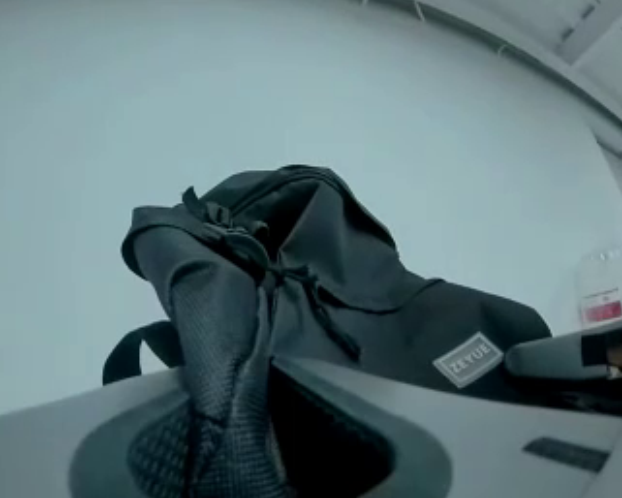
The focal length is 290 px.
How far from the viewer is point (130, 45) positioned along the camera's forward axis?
702 mm

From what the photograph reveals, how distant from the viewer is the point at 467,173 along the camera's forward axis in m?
1.01

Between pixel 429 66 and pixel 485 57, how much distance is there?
0.69 m

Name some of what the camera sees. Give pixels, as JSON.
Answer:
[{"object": "shoulder strap", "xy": [223, 382]}]

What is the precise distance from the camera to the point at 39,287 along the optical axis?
1.472ft

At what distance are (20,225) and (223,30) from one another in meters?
0.93

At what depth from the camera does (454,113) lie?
1.12m

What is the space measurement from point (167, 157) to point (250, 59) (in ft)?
1.60

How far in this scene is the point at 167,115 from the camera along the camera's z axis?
0.68m

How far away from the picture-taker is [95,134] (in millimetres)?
584

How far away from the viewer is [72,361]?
0.44 m

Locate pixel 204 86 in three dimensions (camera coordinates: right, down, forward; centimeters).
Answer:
(-30.2, -48.6, 74.5)

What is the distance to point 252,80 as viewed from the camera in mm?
813

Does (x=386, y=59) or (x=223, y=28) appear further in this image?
(x=386, y=59)

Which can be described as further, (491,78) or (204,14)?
(491,78)

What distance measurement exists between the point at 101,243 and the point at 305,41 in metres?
1.00

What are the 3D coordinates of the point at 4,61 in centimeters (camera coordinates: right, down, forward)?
(-98.7, -61.9, 51.2)

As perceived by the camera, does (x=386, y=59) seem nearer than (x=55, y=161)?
No
